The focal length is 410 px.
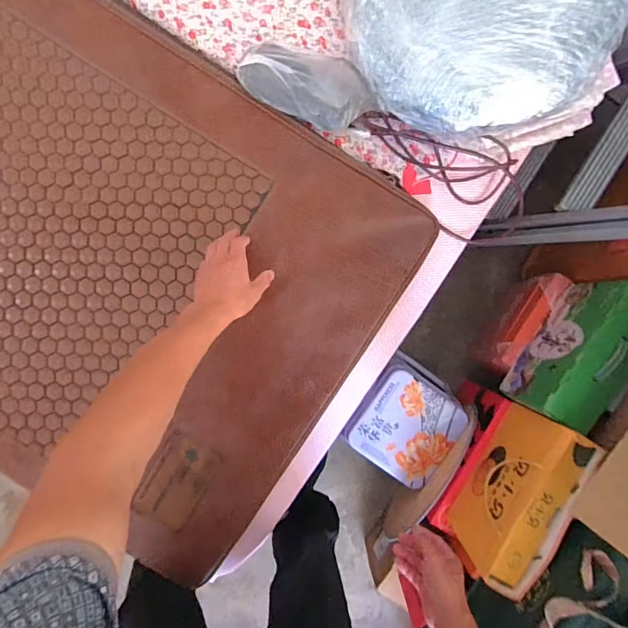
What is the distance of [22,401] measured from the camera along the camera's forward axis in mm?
736

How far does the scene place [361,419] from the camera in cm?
103.6

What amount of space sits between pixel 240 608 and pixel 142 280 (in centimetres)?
116.3

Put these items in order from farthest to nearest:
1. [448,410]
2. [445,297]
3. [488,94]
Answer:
[445,297] > [448,410] > [488,94]

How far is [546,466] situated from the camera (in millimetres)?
823

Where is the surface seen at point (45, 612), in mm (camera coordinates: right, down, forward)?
(-153, 170, 237)

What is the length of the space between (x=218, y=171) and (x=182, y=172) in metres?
0.064

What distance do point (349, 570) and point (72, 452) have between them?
1.282 m

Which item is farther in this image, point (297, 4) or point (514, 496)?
point (514, 496)

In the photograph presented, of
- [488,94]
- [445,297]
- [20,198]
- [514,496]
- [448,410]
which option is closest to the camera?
[488,94]

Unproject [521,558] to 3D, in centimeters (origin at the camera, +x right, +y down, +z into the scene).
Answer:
(41.1, 48.5, 82.2)

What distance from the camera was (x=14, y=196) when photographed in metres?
0.734

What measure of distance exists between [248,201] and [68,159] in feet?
1.072

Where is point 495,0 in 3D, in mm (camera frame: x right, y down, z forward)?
(275, -475, 627)

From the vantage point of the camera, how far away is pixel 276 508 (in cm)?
83.9

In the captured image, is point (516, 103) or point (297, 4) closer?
point (516, 103)

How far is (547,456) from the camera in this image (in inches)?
32.48

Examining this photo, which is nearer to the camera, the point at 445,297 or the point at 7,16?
the point at 7,16

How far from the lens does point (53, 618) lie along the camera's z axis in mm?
236

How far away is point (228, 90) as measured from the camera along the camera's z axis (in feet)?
2.341

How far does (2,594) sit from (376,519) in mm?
1253

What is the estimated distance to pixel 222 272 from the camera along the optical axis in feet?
1.969

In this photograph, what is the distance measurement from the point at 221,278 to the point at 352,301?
0.245 m
